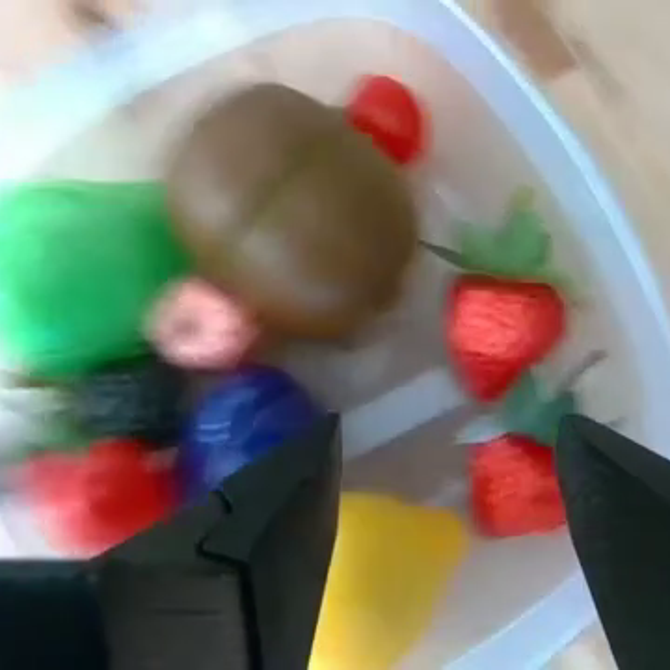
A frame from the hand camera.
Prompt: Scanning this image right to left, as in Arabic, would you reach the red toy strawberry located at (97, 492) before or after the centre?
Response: after

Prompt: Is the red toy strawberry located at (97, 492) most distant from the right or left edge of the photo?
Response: right

